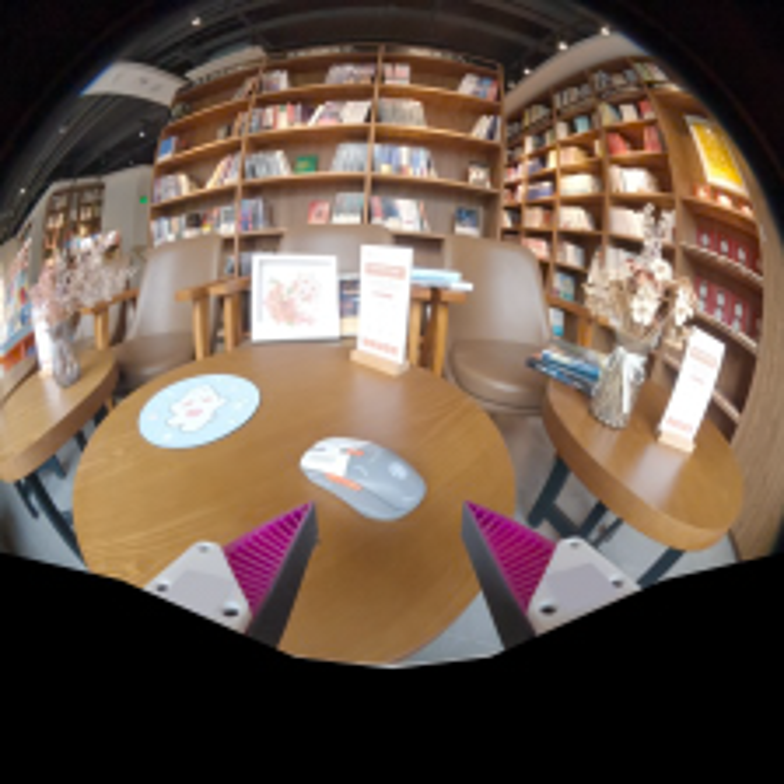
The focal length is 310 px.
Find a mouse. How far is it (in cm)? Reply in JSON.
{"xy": [372, 481], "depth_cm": 26.9}
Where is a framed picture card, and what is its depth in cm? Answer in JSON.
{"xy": [292, 299], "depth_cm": 91.8}
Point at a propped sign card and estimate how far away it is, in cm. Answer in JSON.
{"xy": [386, 271], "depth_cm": 48.2}
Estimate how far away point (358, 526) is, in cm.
25.2
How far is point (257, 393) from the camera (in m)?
0.435
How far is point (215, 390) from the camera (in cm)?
43.3
